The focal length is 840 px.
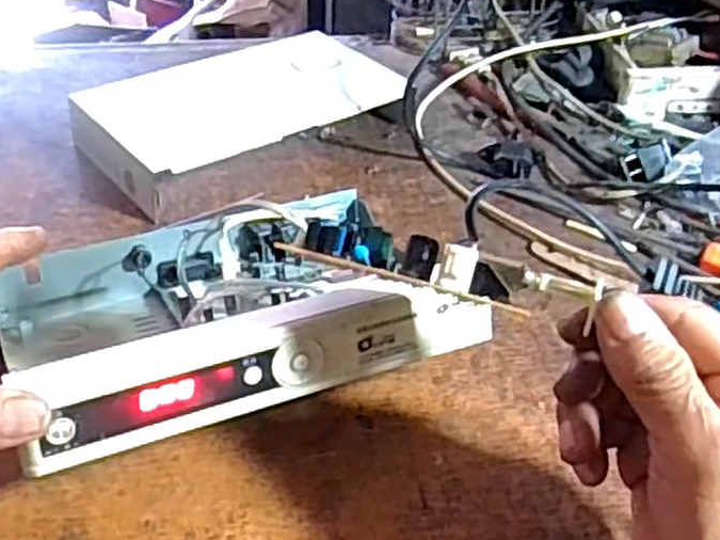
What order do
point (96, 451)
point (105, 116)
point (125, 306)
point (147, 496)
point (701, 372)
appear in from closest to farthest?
point (701, 372), point (96, 451), point (147, 496), point (125, 306), point (105, 116)

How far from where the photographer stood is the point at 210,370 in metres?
0.35

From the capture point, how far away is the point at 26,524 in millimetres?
361

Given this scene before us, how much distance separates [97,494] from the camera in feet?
1.23

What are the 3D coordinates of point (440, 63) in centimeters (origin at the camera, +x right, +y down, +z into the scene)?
(7.2, -18.7, 75.6)

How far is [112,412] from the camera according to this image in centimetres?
33.9

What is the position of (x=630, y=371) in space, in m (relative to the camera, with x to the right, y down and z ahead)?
(0.094, 0.035, 0.298)

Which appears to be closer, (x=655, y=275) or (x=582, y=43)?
(x=655, y=275)

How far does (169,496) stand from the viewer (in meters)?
0.38

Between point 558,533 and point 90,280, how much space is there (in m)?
0.28

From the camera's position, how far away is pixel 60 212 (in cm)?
54.0

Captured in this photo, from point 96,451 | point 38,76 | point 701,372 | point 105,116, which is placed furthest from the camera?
point 38,76

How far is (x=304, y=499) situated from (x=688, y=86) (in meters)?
0.48

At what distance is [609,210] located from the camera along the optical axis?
1.913 feet

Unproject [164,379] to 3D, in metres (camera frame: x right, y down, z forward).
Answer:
(-0.080, 0.045, 0.346)

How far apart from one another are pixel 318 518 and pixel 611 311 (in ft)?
0.52

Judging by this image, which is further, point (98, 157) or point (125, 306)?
point (98, 157)

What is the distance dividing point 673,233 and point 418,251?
29.8 centimetres

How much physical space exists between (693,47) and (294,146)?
33.8cm

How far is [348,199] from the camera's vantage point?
20.43 inches

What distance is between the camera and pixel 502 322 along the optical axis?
47.7 cm

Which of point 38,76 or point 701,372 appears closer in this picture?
point 701,372

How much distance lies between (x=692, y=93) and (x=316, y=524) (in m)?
0.49
